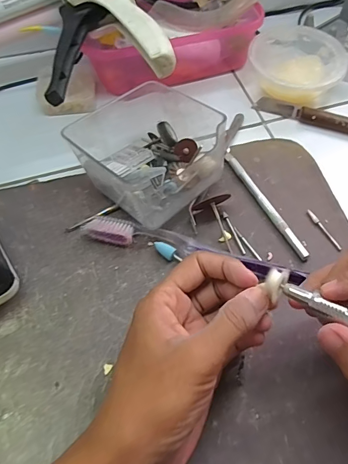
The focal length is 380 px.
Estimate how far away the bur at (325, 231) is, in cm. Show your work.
Endpoints: (306, 210), (340, 251)
Real span: about 4.5 cm
Span in pixels = sqrt((340 - 306)^2 + (251 - 210)^2) = 53 px
Depth = focal length * real span / span in pixels = 380 * 4.5 / 53 = 32.3 cm
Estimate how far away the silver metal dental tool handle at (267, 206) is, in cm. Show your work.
Endpoints: (225, 154), (308, 260)
Real span: about 11.7 cm
Span in pixels = sqrt((308 - 225)^2 + (260 - 154)^2) = 135 px
Depth = focal length * real span / span in pixels = 380 * 11.7 / 135 = 32.9 cm
